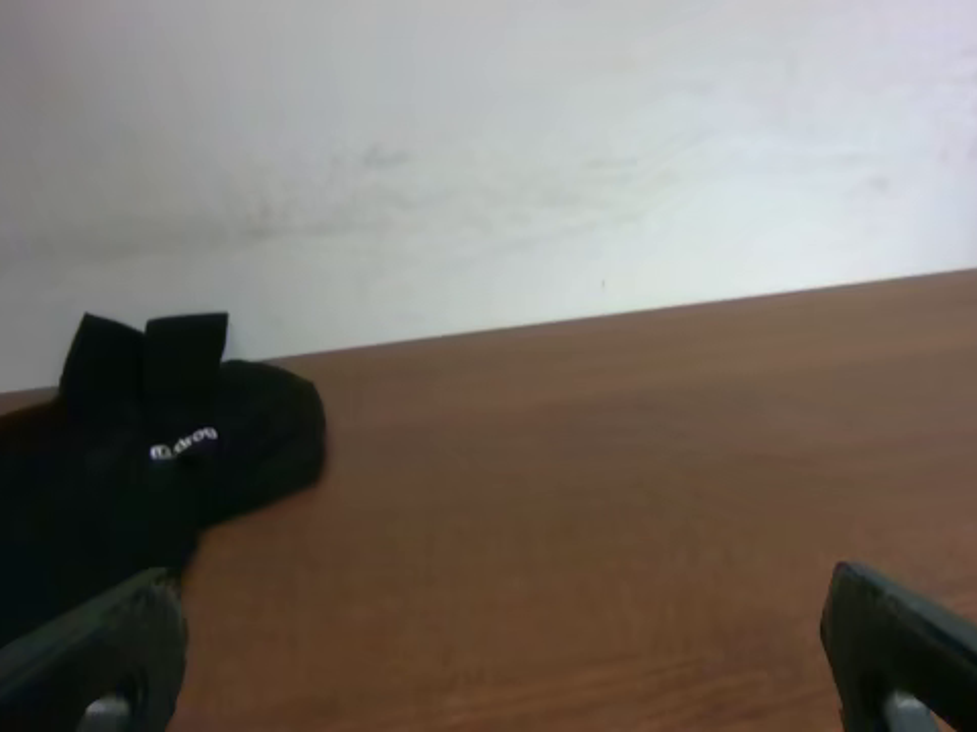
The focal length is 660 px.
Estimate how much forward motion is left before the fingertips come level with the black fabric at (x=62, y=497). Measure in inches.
approximately 10.9 inches
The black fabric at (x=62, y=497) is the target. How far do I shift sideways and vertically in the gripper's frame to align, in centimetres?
left by 29.4 centimetres, then down by 19.4 centimetres
